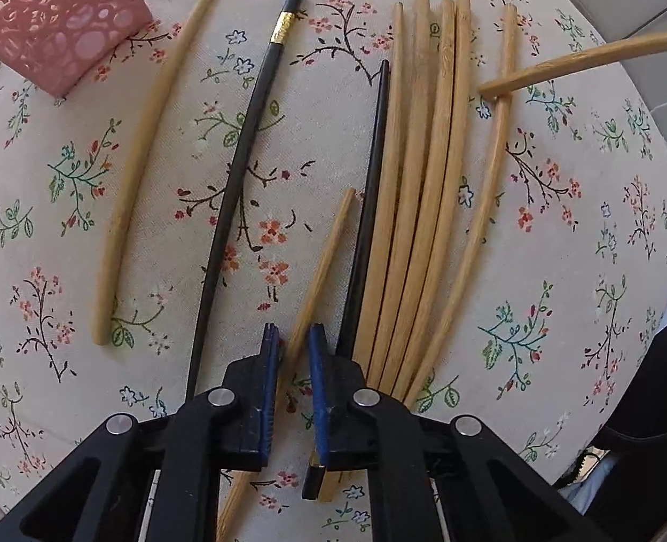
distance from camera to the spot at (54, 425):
11.2 centimetres
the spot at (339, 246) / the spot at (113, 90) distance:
12.9 centimetres
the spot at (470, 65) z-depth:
12.9 centimetres
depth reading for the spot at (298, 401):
12.5 centimetres
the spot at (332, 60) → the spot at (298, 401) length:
14.5 centimetres
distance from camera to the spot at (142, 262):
11.7 centimetres
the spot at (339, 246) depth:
12.5 centimetres
